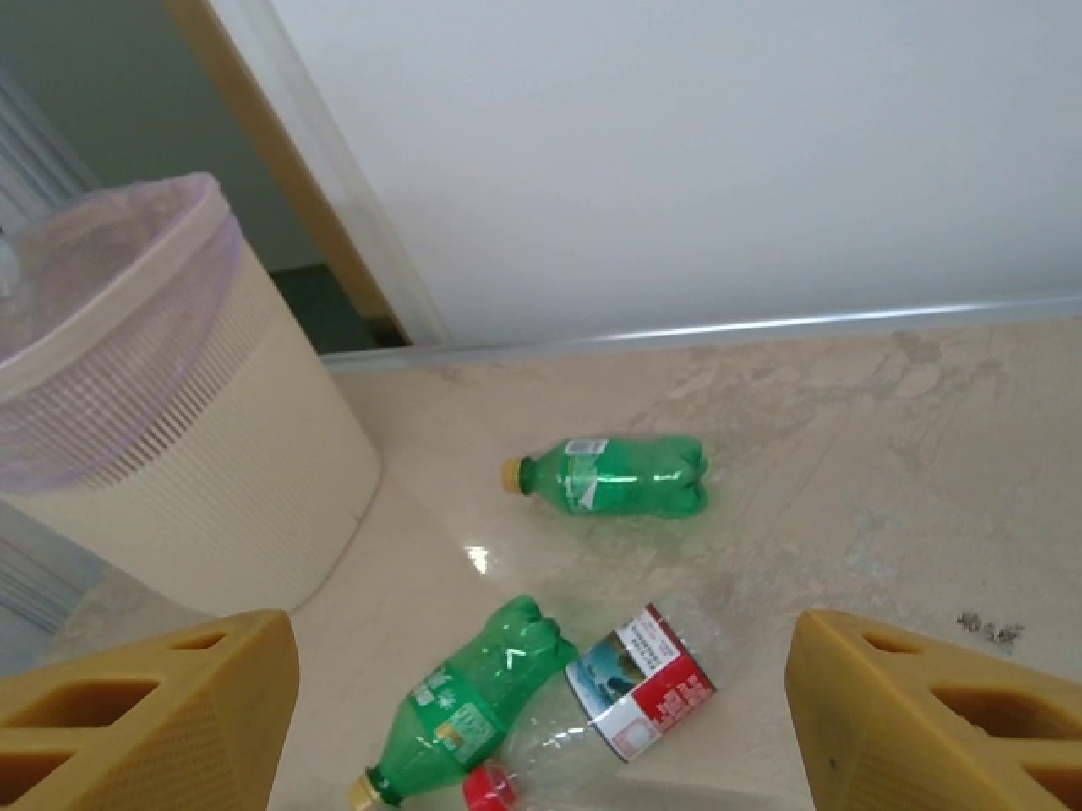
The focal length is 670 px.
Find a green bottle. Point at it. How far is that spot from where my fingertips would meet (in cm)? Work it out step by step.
Where the fingertips would meet: pixel (541, 641), depth ~ 9.4 cm
Green bottle: pixel (609, 475), depth ~ 48.8 cm
Forward = object depth - fingertip depth = 48.8 - 9.4 = 39.4 cm
Right of the fingertips ~ 5.2 cm
Down from the fingertips ~ 2.0 cm
Straight-line distance = sqrt(forward**2 + right**2 + down**2) = sqrt(39.4**2 + 5.2**2 + 2.0**2) = 39.8 cm
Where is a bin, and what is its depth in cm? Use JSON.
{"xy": [186, 440], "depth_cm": 45.1}
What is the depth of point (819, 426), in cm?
52.3
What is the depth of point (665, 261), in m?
0.70
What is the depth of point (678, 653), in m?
0.37
